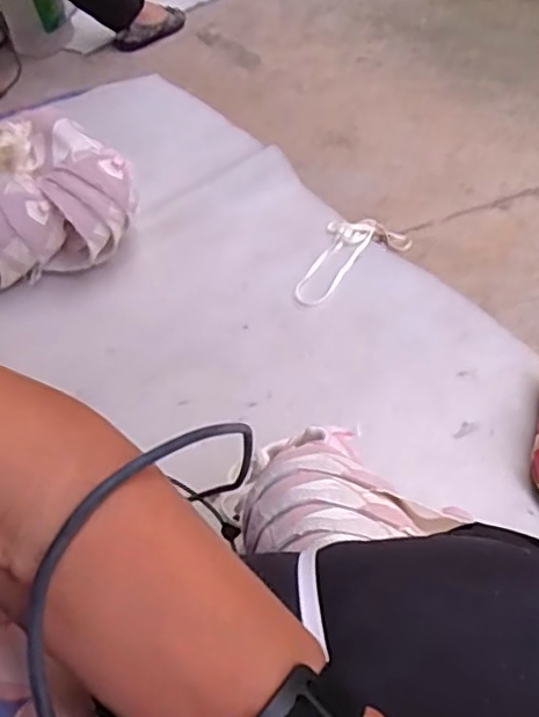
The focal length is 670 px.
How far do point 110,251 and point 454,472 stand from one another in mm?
690

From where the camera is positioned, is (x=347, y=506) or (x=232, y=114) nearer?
(x=347, y=506)

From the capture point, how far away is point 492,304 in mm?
1066

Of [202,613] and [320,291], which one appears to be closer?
[202,613]

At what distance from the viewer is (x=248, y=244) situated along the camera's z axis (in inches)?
48.77

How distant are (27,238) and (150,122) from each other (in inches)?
22.32

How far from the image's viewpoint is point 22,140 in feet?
3.869

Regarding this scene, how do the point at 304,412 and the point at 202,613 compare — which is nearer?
the point at 202,613

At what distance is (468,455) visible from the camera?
86.2 centimetres

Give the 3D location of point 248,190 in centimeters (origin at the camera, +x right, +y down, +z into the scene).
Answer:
(-3.6, -33.3, 134.4)

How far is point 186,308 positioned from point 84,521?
0.891m

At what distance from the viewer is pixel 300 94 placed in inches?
62.26

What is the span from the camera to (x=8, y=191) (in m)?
1.126

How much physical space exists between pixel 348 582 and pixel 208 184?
1170 mm

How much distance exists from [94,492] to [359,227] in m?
1.027

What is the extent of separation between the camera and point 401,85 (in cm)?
158.3

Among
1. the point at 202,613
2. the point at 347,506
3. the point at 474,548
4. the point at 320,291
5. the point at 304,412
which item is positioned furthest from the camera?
the point at 320,291

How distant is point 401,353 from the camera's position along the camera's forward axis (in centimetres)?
100.3

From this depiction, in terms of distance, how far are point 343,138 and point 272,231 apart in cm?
33.5

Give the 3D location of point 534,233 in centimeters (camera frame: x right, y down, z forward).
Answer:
(47.4, -22.4, 114.9)

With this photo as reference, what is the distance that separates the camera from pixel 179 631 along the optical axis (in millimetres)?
236

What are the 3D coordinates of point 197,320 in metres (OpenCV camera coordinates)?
(-0.110, -0.062, 1.095)

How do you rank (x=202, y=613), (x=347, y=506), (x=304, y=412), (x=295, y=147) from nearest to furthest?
1. (x=202, y=613)
2. (x=347, y=506)
3. (x=304, y=412)
4. (x=295, y=147)
